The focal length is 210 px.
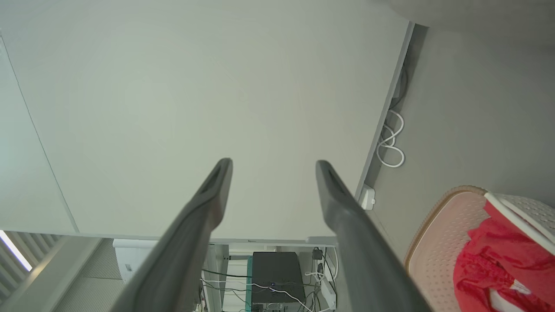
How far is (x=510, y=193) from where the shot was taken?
391mm

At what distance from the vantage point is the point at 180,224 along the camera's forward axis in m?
0.069

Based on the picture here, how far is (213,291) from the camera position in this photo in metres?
1.346

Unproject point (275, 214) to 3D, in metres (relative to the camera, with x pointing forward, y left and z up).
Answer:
(0.900, -0.001, -0.251)

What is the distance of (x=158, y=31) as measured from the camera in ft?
1.819

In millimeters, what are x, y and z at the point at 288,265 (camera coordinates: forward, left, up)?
(2138, -125, -1123)

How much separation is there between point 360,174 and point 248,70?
564 mm

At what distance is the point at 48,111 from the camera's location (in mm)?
629

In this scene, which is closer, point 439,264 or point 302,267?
point 439,264

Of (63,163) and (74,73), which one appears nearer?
(74,73)

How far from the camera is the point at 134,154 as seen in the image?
72.4 centimetres

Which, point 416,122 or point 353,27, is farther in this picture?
point 416,122

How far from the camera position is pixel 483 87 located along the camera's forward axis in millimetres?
451

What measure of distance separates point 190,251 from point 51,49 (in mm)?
832

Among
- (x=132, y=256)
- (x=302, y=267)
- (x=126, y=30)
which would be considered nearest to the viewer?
(x=126, y=30)

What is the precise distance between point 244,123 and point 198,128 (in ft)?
0.501

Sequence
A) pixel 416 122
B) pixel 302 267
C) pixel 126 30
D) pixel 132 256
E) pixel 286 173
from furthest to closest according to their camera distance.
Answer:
pixel 302 267 > pixel 132 256 > pixel 286 173 > pixel 416 122 > pixel 126 30

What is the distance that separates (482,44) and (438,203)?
384 mm

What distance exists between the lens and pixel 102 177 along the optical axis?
760mm

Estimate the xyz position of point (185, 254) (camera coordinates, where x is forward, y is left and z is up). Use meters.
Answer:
(0.062, 0.027, -0.029)

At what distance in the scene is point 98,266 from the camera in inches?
103.79

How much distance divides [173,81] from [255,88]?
0.788 ft

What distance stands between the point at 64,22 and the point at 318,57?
0.691 meters
